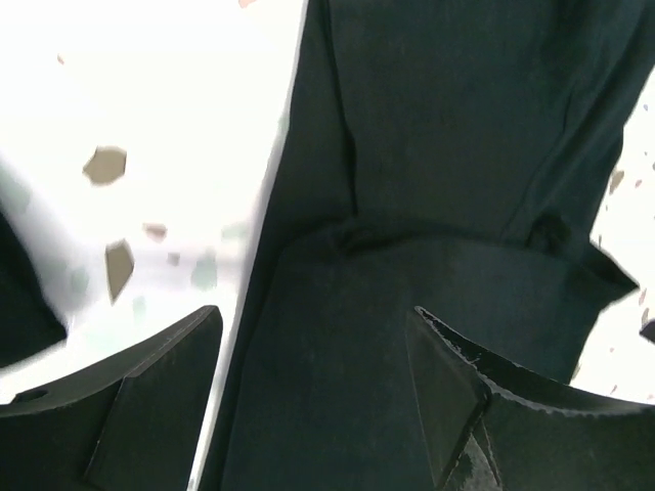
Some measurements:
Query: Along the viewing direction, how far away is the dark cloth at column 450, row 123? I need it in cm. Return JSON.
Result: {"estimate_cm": 22.9}
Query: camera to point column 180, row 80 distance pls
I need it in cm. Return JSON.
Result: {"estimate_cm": 17.2}
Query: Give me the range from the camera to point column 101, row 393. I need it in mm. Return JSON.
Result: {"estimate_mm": 73}
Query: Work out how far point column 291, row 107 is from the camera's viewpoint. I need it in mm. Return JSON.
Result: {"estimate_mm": 195}
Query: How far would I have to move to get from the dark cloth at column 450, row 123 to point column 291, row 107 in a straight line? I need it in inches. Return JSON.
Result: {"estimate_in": 3.7}
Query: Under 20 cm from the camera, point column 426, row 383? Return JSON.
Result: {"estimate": true}
